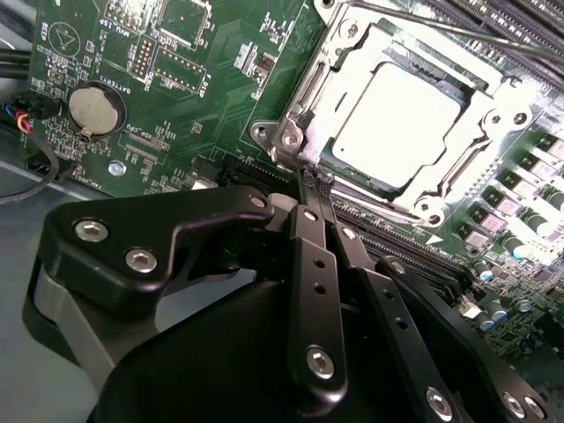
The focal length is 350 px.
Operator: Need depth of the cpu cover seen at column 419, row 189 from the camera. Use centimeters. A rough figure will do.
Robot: 16 cm.
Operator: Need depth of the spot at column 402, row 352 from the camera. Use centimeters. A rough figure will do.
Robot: 8 cm.
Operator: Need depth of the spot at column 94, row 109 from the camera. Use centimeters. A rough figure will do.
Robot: 14 cm.
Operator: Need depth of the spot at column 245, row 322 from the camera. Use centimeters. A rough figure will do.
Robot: 8 cm.
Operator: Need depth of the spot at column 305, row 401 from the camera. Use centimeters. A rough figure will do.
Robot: 6 cm.
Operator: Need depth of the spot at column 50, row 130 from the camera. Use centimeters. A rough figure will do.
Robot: 15 cm.
